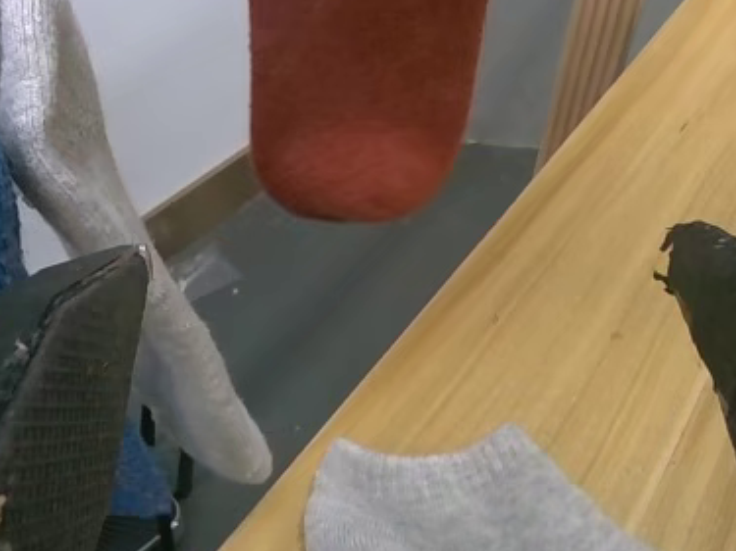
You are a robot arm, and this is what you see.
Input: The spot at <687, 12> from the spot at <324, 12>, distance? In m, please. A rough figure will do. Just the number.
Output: 0.28
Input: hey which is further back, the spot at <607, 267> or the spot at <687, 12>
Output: spot at <687, 12>
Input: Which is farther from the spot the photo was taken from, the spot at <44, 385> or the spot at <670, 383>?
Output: spot at <670, 383>
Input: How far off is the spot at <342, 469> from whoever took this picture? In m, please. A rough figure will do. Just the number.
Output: 0.24
